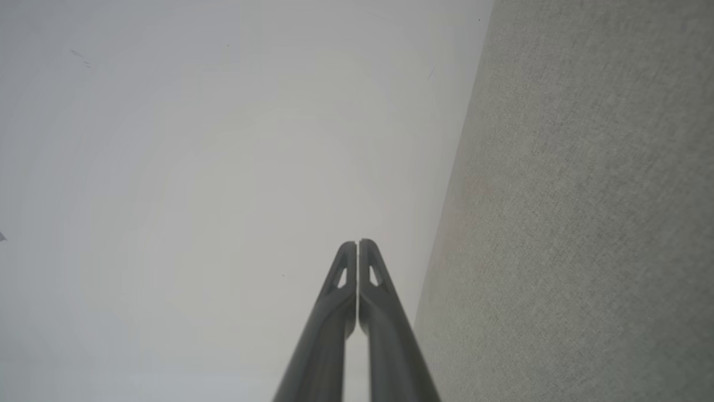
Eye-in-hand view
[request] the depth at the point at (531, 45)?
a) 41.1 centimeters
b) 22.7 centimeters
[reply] b
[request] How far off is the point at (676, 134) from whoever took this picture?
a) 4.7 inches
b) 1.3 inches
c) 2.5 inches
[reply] a
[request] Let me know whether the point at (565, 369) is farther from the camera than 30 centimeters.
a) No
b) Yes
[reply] a
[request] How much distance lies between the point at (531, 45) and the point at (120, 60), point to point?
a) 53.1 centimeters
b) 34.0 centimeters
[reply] a
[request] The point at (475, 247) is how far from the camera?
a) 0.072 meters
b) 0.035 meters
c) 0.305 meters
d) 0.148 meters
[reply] c
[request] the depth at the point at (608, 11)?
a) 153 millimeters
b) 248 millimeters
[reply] a
